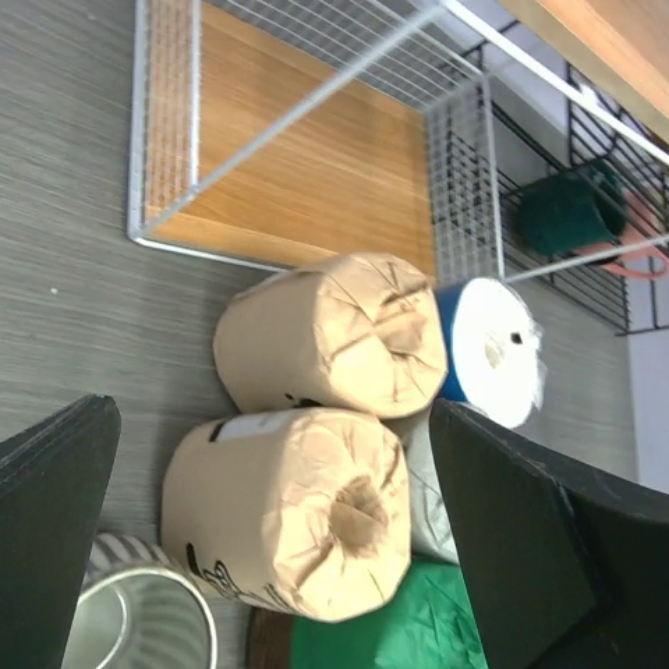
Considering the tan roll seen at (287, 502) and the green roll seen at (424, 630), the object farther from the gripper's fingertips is the green roll.
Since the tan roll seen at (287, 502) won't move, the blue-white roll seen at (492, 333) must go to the left in the image to meet it.
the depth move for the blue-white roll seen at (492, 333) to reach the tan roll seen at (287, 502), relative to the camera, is closer
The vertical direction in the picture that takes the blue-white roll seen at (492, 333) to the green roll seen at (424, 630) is down.
